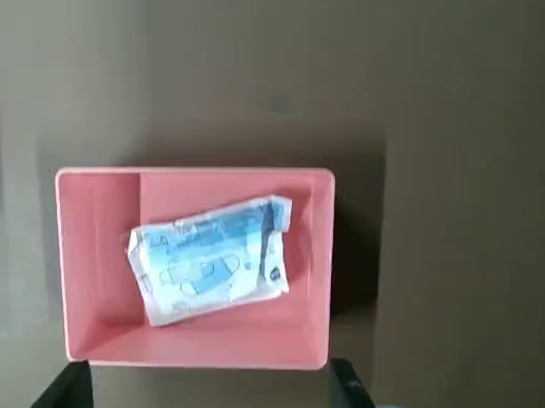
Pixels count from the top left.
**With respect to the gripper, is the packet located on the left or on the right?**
I'm going with left.

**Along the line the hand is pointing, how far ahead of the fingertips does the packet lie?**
That'd be 396 mm.

